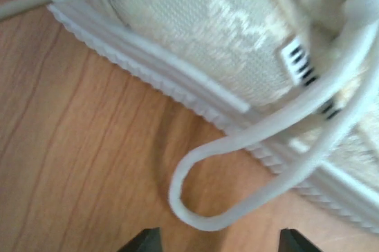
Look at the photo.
The forward offset of the sole @ (207, 105) from the gripper's fingertips along the gripper's pointing direction is 2.7 centimetres.
Along its own axes, the gripper should go toward the sole @ (207, 105) by 0.5 centimetres to the left and 4.3 centimetres up.
